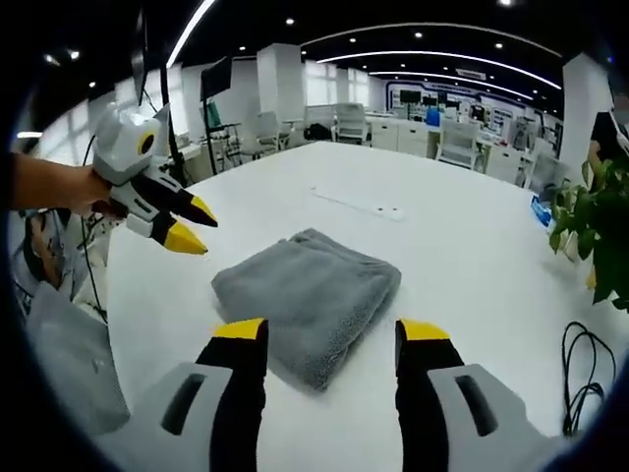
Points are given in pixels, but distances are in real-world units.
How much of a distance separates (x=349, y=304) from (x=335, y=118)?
297.7 centimetres

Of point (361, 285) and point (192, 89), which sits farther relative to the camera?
point (192, 89)

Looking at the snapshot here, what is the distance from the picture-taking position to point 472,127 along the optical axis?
5.753 feet

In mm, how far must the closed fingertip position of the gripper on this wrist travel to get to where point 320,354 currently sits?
71

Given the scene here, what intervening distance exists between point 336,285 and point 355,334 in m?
0.065

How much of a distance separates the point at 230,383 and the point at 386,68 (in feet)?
25.280

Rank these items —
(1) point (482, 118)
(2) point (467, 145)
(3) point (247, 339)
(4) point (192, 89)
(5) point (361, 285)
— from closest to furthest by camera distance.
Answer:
(3) point (247, 339) < (5) point (361, 285) < (2) point (467, 145) < (4) point (192, 89) < (1) point (482, 118)

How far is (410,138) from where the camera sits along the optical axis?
7.437 feet

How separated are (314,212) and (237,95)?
196.40 inches

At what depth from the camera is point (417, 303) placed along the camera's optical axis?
0.807ft

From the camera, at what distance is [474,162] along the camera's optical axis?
6.062ft

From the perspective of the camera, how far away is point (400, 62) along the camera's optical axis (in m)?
4.521

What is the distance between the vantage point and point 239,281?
0.241 meters

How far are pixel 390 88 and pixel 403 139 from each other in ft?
16.687

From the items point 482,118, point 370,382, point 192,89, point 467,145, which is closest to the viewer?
point 370,382

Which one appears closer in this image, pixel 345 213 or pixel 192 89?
pixel 345 213

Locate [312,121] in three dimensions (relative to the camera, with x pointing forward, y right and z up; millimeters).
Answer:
(2692, -190, 1565)

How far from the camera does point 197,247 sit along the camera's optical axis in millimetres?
194

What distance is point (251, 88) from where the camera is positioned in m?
3.940

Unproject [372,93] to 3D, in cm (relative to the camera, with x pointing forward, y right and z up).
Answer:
(573.5, 158.2, 455.8)

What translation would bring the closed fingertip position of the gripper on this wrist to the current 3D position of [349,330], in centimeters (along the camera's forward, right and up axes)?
(5.4, 1.1, -3.9)

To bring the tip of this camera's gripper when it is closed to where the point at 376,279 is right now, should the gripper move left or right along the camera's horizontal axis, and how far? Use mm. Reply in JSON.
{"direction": "right", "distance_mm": 45}

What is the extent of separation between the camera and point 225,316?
0.241m

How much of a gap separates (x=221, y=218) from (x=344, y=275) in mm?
361

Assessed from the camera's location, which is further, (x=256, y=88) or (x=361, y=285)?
(x=256, y=88)

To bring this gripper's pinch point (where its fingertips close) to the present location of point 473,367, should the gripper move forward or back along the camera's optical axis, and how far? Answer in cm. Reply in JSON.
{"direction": "back", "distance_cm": 7.8}

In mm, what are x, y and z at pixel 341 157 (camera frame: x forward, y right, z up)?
(849, 69, 311)
